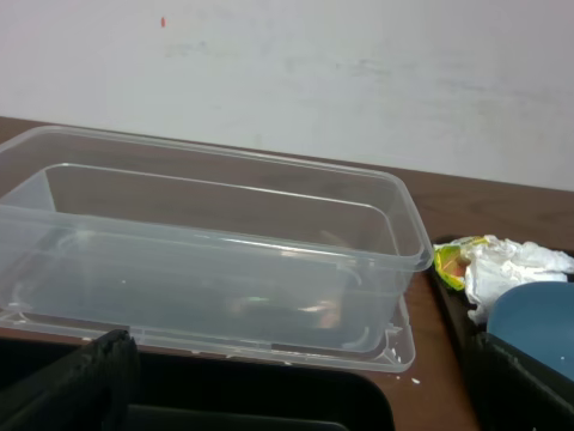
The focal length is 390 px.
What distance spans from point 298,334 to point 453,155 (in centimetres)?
45.1

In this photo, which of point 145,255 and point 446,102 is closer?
point 145,255

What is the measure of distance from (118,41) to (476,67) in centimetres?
49.8

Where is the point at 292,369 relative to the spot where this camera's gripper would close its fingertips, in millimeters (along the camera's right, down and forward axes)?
(1, 58, 136)

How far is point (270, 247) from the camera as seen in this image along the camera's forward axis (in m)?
0.237

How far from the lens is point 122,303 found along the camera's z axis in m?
0.281

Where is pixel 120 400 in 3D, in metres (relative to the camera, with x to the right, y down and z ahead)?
(-0.038, 0.042, 0.088)

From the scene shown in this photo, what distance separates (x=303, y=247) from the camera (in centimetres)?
23.8

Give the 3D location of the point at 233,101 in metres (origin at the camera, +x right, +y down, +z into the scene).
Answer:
(-0.078, -0.168, 0.574)

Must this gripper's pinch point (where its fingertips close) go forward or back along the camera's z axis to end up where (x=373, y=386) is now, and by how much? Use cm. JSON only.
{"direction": "forward", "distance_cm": 13.1}

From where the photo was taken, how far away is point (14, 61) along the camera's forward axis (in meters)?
0.555

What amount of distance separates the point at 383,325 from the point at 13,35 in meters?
0.605

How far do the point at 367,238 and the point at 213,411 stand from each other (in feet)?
0.660

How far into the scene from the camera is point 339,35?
0.521m

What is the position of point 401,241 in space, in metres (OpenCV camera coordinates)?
(0.085, 0.019, 0.287)

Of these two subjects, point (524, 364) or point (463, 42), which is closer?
point (524, 364)

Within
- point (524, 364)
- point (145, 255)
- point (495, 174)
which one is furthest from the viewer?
point (495, 174)

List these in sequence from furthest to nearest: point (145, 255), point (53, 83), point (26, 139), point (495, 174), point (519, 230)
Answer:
point (495, 174) > point (53, 83) > point (519, 230) > point (26, 139) > point (145, 255)

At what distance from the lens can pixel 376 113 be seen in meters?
0.577

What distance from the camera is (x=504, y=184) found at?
616 mm

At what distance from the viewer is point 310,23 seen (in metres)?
0.515

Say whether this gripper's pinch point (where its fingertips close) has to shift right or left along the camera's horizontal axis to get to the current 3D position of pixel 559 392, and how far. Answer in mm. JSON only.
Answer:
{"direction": "right", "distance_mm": 43}

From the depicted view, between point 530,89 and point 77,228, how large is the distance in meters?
0.605

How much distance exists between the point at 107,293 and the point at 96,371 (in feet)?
0.721

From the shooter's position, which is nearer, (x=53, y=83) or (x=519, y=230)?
(x=519, y=230)

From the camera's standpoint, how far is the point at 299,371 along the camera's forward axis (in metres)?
0.232

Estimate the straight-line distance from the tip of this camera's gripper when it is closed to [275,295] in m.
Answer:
0.171
